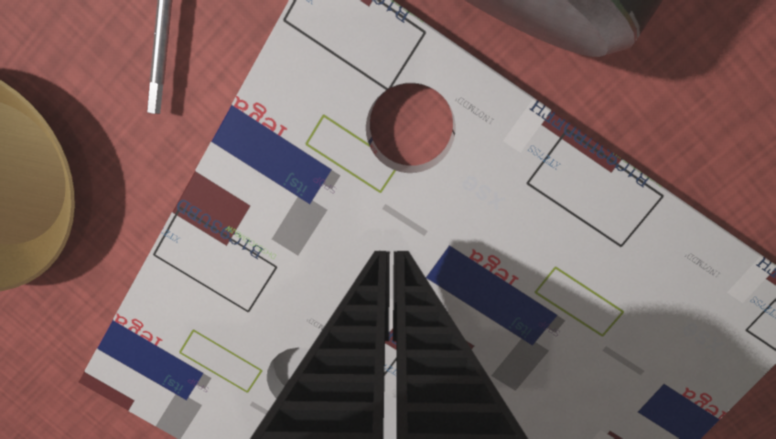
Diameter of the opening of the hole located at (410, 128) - 3 cm
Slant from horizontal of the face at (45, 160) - 0 deg
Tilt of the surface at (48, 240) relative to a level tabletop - 51 deg
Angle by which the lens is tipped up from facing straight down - 16 deg
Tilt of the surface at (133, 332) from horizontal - 0 deg
